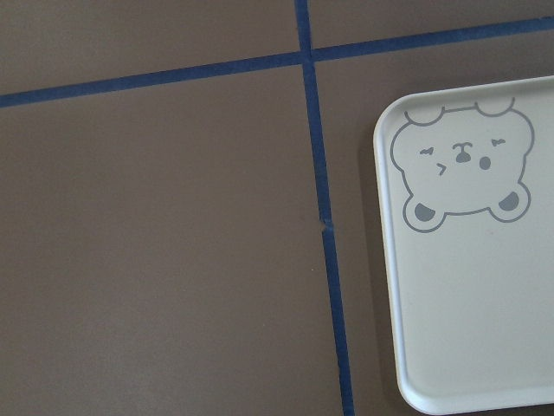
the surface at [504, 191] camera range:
325 mm
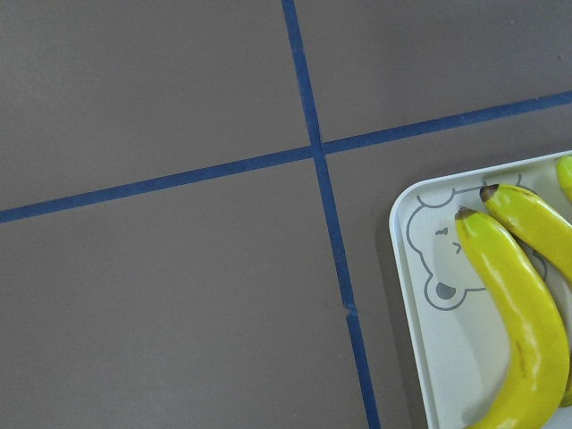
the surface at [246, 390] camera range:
352 mm
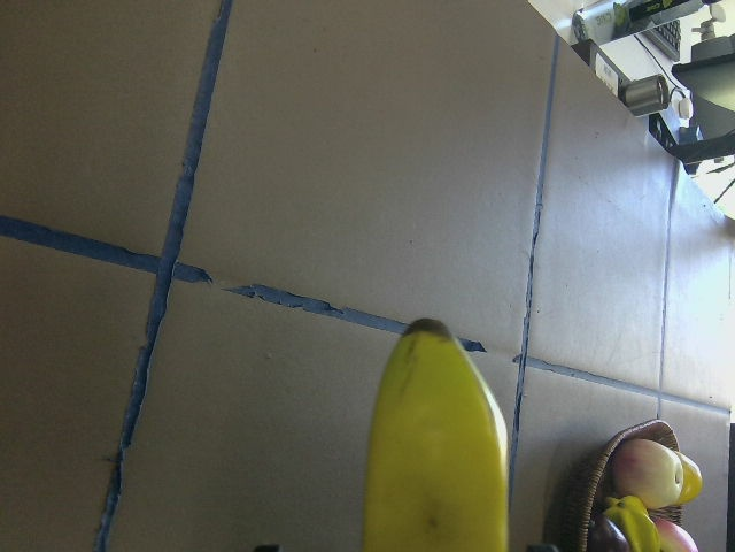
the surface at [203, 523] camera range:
326 mm
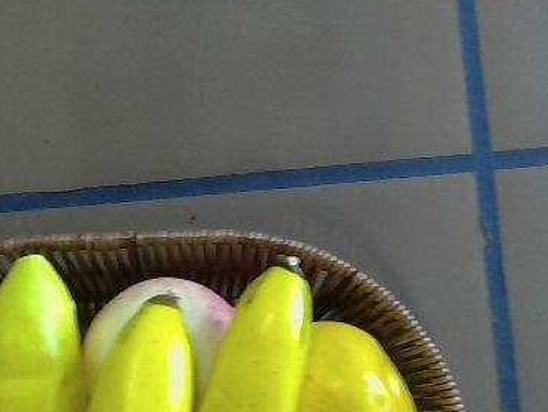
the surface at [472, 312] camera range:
371 mm
